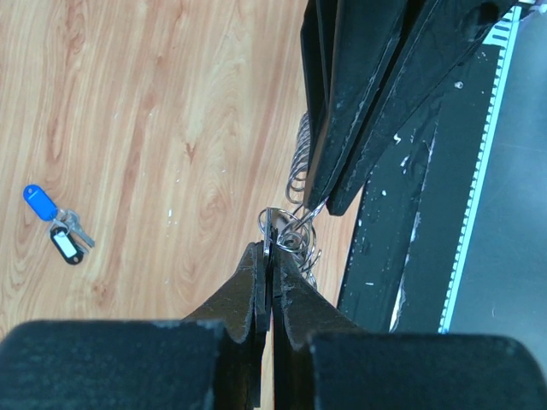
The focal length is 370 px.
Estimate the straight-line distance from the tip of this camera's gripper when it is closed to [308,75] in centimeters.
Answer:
7.4

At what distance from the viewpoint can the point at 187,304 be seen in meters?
0.429

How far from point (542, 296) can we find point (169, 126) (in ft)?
1.560

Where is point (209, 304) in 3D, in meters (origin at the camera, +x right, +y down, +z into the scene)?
(-0.015, 0.023, 0.086)

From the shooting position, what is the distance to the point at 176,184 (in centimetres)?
42.8

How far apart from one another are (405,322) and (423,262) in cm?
7.2

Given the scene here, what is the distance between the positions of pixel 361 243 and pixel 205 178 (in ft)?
0.641

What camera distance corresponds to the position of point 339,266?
0.429m

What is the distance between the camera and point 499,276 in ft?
1.394

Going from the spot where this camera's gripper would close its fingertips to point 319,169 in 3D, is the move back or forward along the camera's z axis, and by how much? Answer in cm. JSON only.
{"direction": "back", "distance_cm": 1.8}

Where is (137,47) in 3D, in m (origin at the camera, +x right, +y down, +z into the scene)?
(-0.158, -0.182, 0.426)

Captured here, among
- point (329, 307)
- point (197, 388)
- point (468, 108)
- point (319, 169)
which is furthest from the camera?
point (468, 108)

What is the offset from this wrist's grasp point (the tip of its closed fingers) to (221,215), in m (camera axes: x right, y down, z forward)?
(-0.058, -0.006, 0.279)

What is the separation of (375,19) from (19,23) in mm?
488

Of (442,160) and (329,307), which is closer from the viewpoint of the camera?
(329,307)

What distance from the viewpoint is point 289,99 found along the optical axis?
427mm

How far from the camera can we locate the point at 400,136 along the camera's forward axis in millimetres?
425

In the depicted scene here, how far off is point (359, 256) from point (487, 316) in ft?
0.542

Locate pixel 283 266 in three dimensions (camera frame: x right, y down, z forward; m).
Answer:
(0.003, 0.019, 0.116)

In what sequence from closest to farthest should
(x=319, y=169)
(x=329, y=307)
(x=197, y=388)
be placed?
(x=197, y=388), (x=329, y=307), (x=319, y=169)

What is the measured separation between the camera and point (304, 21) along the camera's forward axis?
153 millimetres

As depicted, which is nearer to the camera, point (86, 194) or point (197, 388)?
point (197, 388)

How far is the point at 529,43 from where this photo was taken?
422mm

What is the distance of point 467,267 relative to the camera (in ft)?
1.394

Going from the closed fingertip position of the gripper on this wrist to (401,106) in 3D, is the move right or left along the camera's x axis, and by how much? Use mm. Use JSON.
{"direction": "right", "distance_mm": 41}

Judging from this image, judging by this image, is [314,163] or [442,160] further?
[442,160]

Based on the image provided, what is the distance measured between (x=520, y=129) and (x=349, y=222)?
0.223m
